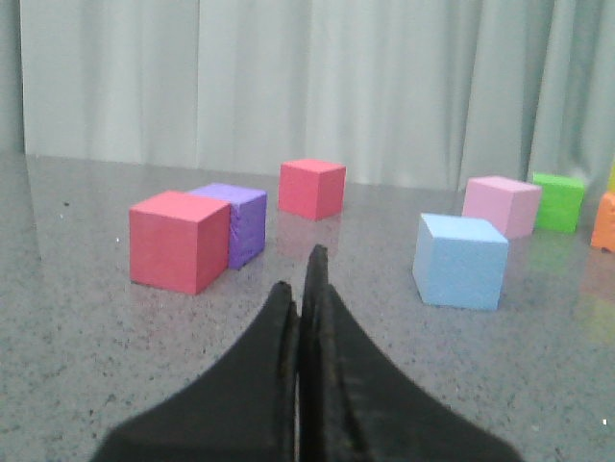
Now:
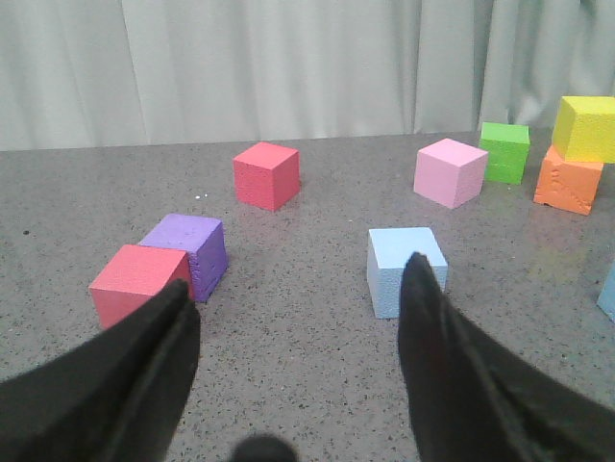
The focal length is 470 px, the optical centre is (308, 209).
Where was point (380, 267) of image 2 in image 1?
[434, 236]
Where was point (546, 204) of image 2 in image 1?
[604, 249]
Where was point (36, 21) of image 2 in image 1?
[121, 40]
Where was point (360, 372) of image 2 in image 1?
[407, 340]
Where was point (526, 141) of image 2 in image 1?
[580, 187]
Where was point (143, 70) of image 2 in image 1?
[206, 96]
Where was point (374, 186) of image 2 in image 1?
[418, 217]
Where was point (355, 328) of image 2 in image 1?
[399, 308]
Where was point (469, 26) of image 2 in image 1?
[520, 90]
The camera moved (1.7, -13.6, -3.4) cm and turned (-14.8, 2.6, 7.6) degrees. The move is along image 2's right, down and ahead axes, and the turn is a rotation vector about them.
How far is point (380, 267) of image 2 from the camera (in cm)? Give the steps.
Match in image 1: (434, 236)
Lens distortion: small
Corrected for the turn = (434, 236) rotated by (14.8, -2.6, -7.6) degrees = (408, 98)
Parallax in y = 98 - 267 = -169 px
Pixels from centre = 98 - 209 = -111 px
Depth = (focal length * move down - pixels from centre * move ahead) / parallax = (470 * (-13.6) - (-111) * (-3.4)) / (-169) = (-6392 - 377.4) / (-169) = -6769.4 / (-169) = 40.1 cm
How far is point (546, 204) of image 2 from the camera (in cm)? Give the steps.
Match in image 1: (604, 249)
Lens distortion: small
Corrected for the turn = (604, 249) rotated by (14.8, -2.6, -7.6) degrees = (576, 89)
Parallax in y = 89 - 204 = -115 px
Pixels from centre = 89 - 209 = -120 px
Depth = (focal length * move down - pixels from centre * move ahead) / parallax = (470 * (-13.6) - (-120) * (-3.4)) / (-115) = (-6392 - 408) / (-115) = -6800 / (-115) = 59.1 cm
